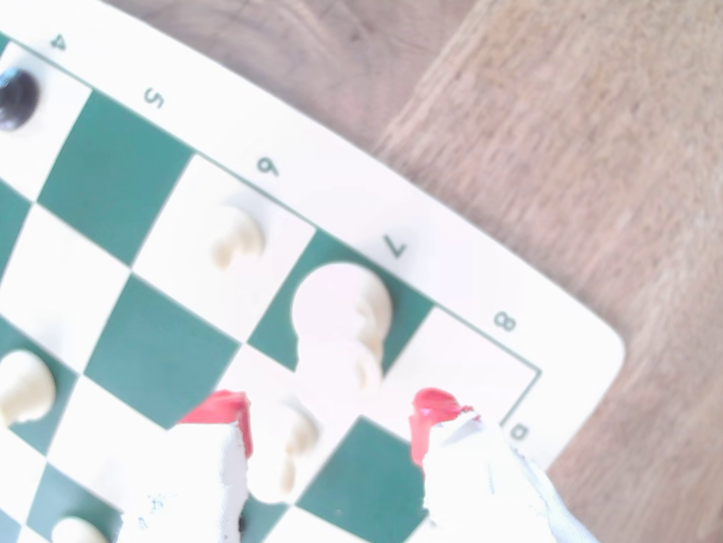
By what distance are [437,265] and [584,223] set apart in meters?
0.042

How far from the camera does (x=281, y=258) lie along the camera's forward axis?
158 millimetres

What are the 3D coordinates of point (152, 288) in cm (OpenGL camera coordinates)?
(-5.6, -0.4, -15.8)

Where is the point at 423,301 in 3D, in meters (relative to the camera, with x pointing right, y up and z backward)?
(0.016, -0.008, -0.160)

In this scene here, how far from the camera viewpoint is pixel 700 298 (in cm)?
16.3

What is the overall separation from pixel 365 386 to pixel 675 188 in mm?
110

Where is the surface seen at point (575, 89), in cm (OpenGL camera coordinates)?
(5.7, 4.9, -15.1)

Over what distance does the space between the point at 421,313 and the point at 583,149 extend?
62 mm

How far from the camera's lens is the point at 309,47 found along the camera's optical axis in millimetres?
149

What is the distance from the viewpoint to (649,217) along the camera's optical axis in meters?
0.158

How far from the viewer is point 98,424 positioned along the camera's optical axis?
166 mm

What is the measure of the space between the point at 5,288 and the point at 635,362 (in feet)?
0.620

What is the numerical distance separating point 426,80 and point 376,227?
0.040 m

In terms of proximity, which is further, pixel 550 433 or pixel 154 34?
pixel 550 433

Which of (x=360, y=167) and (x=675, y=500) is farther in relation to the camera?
(x=675, y=500)

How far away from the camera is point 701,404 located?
0.558 ft

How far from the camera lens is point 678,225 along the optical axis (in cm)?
15.9

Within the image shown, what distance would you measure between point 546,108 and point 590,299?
0.177 feet

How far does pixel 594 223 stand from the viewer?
0.158 m

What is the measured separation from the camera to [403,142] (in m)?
0.154

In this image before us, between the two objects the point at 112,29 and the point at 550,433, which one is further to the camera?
the point at 550,433
